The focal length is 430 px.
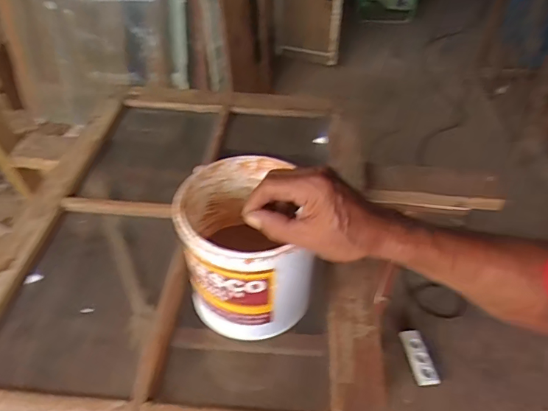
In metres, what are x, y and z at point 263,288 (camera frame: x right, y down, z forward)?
(-0.013, 0.100, 0.518)

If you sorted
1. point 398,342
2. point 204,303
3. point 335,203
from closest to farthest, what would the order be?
point 335,203 → point 204,303 → point 398,342

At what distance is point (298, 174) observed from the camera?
388mm

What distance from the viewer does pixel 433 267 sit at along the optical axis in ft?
1.34

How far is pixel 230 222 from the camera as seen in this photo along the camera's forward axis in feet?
2.16

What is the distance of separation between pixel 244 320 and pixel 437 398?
3.619ft

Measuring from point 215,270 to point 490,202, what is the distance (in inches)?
25.09

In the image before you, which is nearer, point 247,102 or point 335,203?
point 335,203

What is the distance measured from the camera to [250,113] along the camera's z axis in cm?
102.9

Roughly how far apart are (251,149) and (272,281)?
27.92 inches

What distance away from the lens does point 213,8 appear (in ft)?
7.62

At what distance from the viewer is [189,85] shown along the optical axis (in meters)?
2.74

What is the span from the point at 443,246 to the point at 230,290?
10.10 inches

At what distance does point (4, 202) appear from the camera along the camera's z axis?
1.79m

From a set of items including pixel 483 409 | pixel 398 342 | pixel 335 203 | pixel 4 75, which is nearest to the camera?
pixel 335 203

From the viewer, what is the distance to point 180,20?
233.0 cm

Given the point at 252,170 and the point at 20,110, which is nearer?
the point at 252,170

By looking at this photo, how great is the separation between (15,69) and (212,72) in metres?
1.09

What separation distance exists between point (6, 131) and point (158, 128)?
2.062 feet

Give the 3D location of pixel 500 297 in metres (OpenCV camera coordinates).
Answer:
(0.220, 0.090, 0.417)

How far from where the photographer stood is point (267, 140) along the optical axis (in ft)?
3.72

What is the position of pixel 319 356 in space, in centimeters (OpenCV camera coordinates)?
(14.4, 48.0, 135.7)
